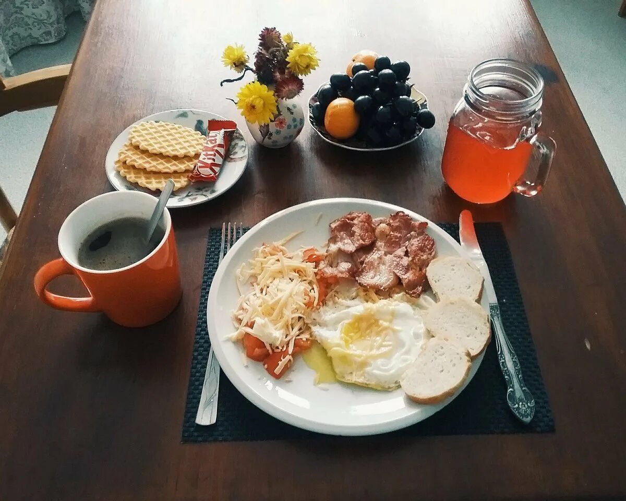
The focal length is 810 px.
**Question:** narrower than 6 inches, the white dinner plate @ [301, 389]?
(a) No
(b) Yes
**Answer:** (a) No

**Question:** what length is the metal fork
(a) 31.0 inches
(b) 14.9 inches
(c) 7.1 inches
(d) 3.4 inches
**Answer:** (c) 7.1 inches

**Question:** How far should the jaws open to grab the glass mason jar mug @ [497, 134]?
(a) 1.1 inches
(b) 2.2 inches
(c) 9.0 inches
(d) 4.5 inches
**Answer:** (d) 4.5 inches

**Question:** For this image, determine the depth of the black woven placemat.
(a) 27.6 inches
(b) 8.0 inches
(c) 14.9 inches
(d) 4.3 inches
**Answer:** (a) 27.6 inches

